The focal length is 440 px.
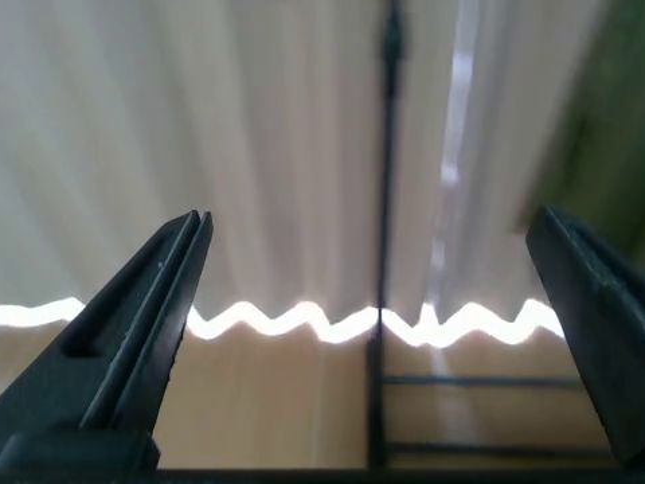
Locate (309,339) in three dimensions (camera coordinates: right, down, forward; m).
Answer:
(-0.034, 0.265, 1.189)

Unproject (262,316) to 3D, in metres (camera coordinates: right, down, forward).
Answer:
(-0.166, 0.208, 1.223)

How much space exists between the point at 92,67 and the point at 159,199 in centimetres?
29.0

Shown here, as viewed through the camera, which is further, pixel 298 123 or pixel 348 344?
pixel 348 344

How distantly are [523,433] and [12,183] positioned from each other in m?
1.26

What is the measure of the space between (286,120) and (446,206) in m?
0.38

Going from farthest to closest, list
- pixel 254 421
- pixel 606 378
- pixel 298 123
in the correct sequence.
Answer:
pixel 254 421, pixel 298 123, pixel 606 378

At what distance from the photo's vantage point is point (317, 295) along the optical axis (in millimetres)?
1159

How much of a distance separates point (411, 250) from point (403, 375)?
0.32 meters

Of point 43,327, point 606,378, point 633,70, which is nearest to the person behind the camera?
point 606,378

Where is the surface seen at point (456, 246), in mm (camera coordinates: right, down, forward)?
(308, 11, 994)

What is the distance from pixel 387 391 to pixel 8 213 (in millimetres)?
985

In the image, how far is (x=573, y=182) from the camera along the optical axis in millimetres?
825

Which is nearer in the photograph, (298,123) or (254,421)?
(298,123)

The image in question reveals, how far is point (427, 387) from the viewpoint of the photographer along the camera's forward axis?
1061 mm

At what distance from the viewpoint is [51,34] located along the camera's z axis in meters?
0.73

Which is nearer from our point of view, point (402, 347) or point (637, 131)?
point (637, 131)

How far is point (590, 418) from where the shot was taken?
97.6 centimetres

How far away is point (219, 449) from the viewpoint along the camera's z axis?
3.260 ft

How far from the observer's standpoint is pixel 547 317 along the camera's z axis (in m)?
1.16

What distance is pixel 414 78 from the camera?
76.5cm

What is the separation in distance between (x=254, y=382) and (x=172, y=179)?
1.769 feet

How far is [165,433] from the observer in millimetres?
1030
